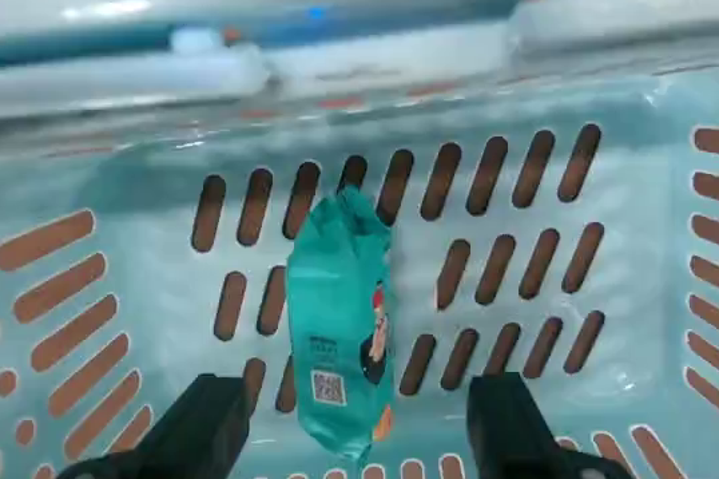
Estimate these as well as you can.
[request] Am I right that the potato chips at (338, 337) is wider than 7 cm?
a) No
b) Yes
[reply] a
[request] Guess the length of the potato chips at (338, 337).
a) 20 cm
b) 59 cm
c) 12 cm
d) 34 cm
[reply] c
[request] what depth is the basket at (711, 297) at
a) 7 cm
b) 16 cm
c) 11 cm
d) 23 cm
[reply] d
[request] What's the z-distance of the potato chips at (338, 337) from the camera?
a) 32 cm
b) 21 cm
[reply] b
